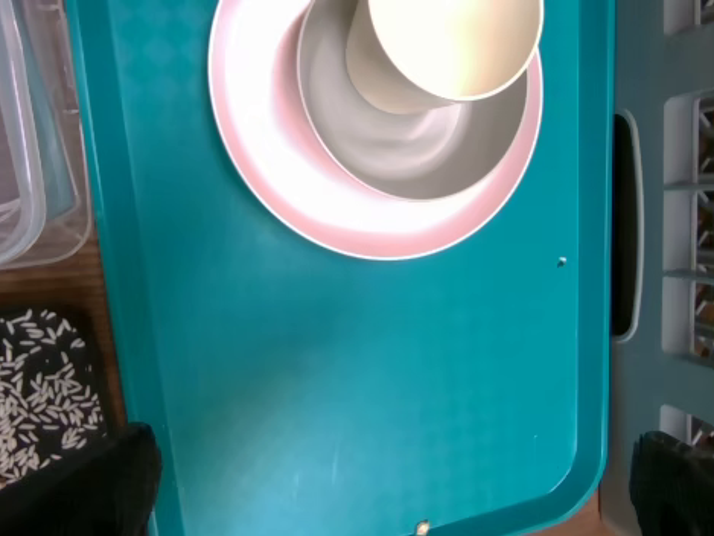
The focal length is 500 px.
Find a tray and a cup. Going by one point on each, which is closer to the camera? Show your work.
Tray: at (370, 396), depth ≈ 30.7 cm
Cup: at (437, 52), depth ≈ 19.5 cm
Compare the depths: 19.5 < 30.7
Closer: cup
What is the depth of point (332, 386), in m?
0.298
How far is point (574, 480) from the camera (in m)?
0.364
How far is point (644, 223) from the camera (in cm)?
31.0
